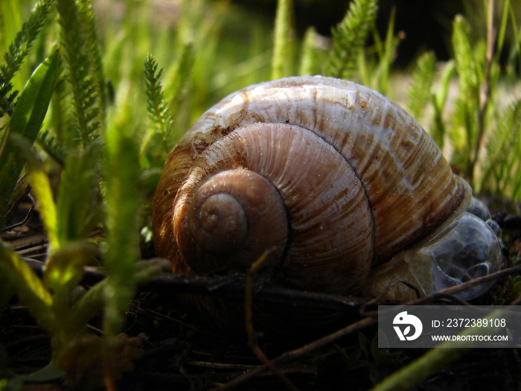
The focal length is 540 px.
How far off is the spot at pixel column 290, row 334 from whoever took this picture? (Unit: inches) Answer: It's 2.5 inches away.
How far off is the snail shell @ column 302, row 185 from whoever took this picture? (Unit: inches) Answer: It's 2.4 inches away.
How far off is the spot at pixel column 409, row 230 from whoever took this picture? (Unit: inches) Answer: It's 2.6 inches away.
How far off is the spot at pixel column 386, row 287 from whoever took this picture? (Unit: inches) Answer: It's 2.5 inches away.
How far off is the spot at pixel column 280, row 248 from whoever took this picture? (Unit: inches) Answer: It's 2.4 inches away.
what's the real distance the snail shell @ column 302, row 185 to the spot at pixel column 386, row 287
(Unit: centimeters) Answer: About 1.6 centimeters, straight-line.
